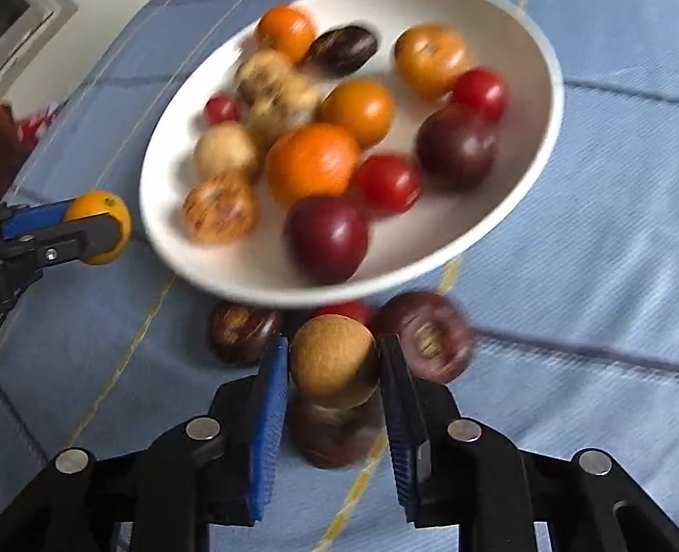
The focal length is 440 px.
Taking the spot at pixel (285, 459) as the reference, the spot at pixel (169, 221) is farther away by 6.1 cm.
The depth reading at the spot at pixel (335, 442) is 16.3 cm.
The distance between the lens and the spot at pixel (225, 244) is 23.8 cm.
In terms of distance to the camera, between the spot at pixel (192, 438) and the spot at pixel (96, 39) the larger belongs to the spot at pixel (96, 39).
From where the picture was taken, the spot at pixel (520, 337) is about 17.8 cm away.
